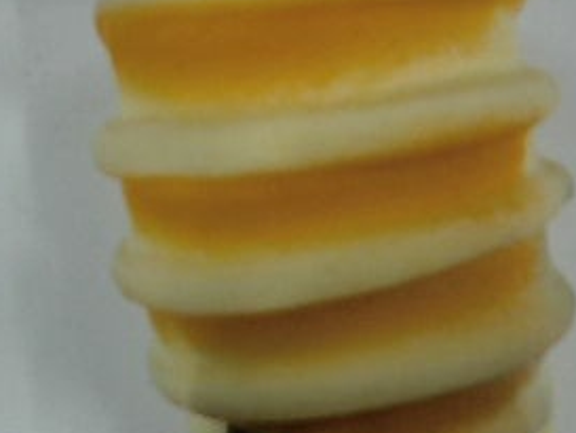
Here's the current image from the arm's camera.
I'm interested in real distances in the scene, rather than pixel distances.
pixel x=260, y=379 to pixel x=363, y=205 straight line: 2.6 centimetres
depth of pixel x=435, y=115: 12.0 centimetres
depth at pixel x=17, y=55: 15.3 centimetres
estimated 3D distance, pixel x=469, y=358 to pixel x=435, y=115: 3.2 centimetres
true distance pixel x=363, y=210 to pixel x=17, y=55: 6.5 centimetres
